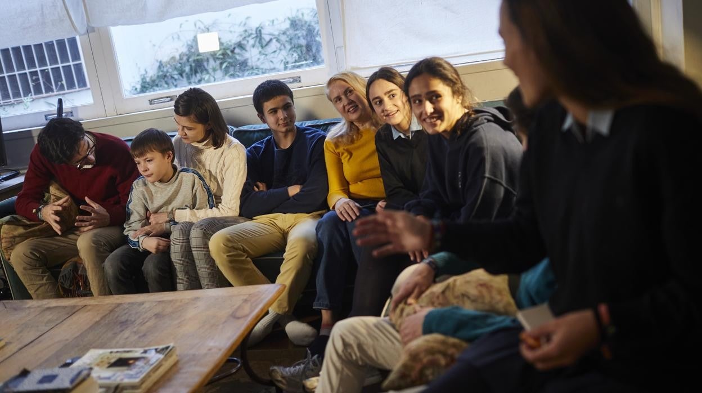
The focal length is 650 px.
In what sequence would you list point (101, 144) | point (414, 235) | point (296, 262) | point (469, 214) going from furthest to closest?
point (101, 144) > point (296, 262) > point (469, 214) > point (414, 235)

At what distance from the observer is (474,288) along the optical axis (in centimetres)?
171

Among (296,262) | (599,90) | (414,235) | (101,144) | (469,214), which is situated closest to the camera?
(599,90)

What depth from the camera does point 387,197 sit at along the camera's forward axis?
113 inches

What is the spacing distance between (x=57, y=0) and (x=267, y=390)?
2.94 m

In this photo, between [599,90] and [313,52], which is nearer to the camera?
[599,90]

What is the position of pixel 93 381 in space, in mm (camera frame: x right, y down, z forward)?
(-637, 457, 1604)

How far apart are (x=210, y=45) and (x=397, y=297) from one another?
9.07 ft

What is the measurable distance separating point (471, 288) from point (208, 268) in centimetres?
166

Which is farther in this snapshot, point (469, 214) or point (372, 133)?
point (372, 133)

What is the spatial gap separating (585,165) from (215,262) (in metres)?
2.21

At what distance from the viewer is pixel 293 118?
3344 millimetres

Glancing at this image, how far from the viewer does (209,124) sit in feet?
10.9

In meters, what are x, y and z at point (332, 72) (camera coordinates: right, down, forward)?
(-0.11, -0.75, 3.95)

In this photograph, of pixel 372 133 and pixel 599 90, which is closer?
pixel 599 90

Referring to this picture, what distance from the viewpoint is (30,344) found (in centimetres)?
211

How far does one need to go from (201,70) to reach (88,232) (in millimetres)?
1361

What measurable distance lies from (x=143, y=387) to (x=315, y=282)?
52.1 inches

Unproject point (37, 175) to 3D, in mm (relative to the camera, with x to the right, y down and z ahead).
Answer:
(-1707, -112, 3535)

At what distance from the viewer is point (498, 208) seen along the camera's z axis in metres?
2.15

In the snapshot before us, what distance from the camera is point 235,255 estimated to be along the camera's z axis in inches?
116

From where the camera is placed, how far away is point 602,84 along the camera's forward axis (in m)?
1.11

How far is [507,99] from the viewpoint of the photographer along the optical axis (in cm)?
192
